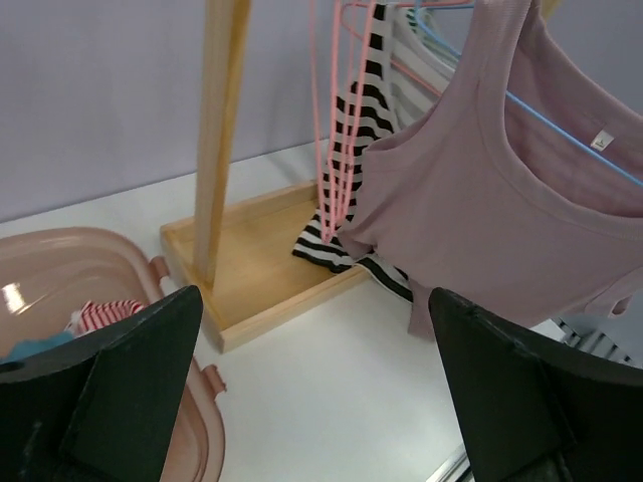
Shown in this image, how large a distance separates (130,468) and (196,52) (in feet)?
2.21

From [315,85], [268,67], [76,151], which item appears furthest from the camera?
[315,85]

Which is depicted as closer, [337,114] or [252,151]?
[337,114]

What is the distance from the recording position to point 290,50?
0.75 meters

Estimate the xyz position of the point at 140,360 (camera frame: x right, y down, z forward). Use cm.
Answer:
(-4.5, 2.9, 9.7)

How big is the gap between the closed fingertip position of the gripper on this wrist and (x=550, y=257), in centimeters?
35.4

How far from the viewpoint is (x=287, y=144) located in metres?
0.95

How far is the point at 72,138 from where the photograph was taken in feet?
2.01

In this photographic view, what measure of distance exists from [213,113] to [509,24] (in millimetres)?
265

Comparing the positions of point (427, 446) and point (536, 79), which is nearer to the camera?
point (536, 79)

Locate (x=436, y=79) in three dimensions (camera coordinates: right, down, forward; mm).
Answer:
(152, -221, 520)

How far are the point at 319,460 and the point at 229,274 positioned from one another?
1.071 feet

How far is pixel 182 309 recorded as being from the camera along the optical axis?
0.411 feet

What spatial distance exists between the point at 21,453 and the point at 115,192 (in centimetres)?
77.6

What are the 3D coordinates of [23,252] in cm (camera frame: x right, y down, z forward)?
(-40.7, 1.1, 52.6)

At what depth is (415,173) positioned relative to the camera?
1.516 feet

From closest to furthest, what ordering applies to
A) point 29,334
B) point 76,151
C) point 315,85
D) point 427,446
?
point 29,334
point 427,446
point 76,151
point 315,85

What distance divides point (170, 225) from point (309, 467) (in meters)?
0.43

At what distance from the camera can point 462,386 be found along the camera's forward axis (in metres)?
0.12

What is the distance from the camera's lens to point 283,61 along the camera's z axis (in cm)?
76.0

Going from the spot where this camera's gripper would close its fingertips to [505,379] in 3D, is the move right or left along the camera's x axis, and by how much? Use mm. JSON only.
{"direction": "right", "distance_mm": 44}

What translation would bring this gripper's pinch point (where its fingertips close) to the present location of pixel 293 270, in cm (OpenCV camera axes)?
(-5.1, 2.8, 57.1)

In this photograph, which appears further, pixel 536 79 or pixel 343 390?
pixel 343 390

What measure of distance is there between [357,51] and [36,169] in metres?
0.64

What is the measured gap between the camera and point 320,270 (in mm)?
735

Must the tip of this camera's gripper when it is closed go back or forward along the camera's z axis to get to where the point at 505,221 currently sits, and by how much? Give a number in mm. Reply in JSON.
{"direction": "forward", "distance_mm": 263}

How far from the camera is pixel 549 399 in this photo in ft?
0.24
